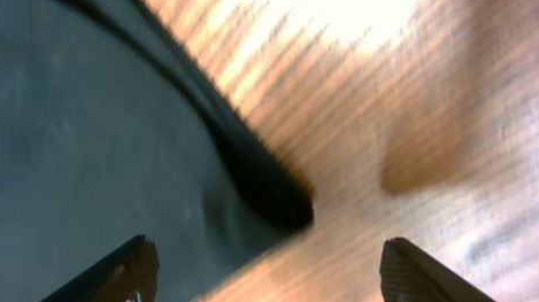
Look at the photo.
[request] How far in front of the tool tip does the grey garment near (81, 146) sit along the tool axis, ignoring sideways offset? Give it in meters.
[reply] 0.062 meters.
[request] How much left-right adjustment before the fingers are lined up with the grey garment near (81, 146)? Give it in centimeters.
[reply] 7.7 centimeters left.
